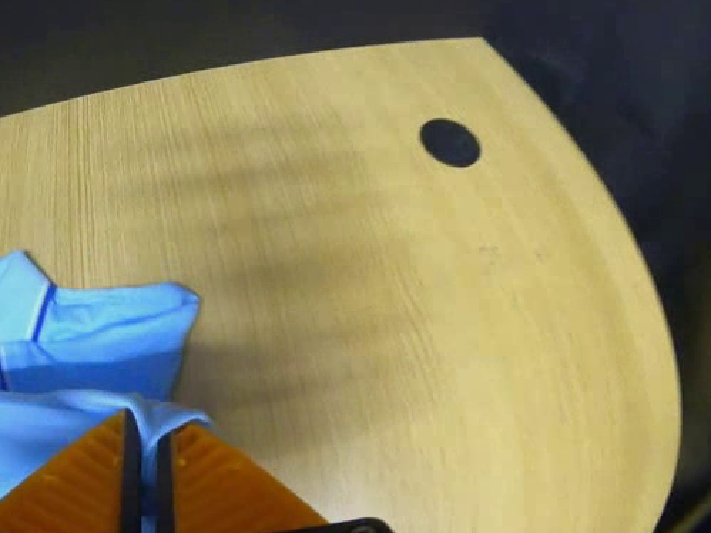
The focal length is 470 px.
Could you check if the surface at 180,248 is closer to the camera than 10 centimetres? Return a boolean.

false

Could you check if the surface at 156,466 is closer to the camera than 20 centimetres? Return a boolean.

true

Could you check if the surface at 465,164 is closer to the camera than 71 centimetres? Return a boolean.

true

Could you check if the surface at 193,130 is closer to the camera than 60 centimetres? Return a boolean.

true

